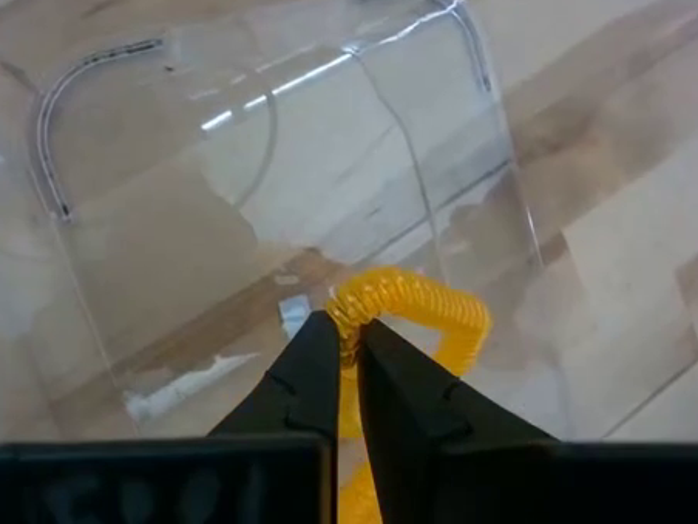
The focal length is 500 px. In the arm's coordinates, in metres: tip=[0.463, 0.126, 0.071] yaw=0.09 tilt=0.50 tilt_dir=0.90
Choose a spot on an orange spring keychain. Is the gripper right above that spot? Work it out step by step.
Orange spring keychain: at (416, 303)
Going straight down, the gripper lands at: (282, 312)
Offset right in the picture ≈ 0.015 m
Offset up in the picture ≈ 0.007 m
Picture right, in the arm's axes = (cos(yaw), sin(yaw)) = (cos(0.09), sin(0.09)) = (0.996, 0.090)
Picture up, in the arm's axes = (-sin(yaw), cos(yaw)) = (-0.090, 0.996)
Move = offset right × picture right + offset up × picture up = 0.015 × (0.996, 0.090) + 0.007 × (-0.090, 0.996) = (0.014, 0.008) m
Goal = tip + move = (0.463, 0.126) + (0.014, 0.008) = (0.477, 0.134) m
Distance to move = √(0.014² + 0.008²) = 0.016 m
Lined up (within 0.02 m)? 0.016 < 0.02, so yes
